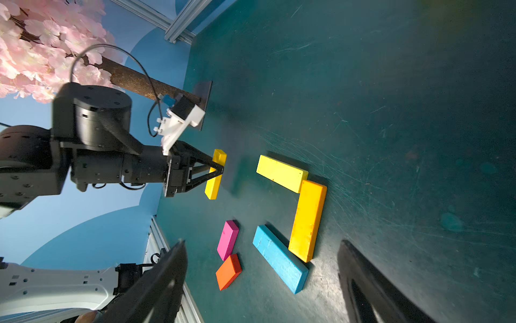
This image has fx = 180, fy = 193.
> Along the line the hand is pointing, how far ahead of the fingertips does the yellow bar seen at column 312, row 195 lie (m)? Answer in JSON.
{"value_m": 0.12}
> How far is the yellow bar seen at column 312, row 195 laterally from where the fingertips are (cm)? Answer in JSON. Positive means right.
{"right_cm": 7}
